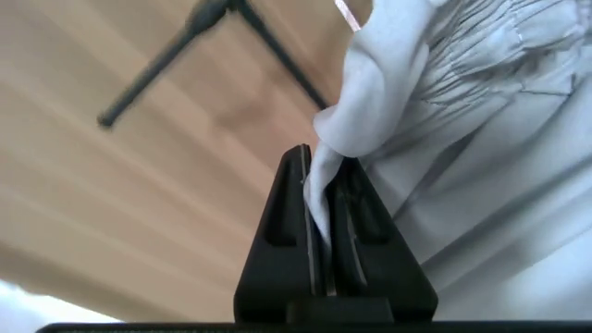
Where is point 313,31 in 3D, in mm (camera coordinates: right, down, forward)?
(39, -269, 601)

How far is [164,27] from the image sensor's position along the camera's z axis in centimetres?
55.4

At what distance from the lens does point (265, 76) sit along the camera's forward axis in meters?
0.642

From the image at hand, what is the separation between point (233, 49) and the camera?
0.603 metres

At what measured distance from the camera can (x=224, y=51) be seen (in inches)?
23.72

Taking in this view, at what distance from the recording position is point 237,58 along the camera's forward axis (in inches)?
24.19

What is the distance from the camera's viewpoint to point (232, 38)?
1.942 ft

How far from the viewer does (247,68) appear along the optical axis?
0.627 m

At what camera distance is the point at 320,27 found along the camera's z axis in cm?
59.8

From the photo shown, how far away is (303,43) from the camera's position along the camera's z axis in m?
0.609
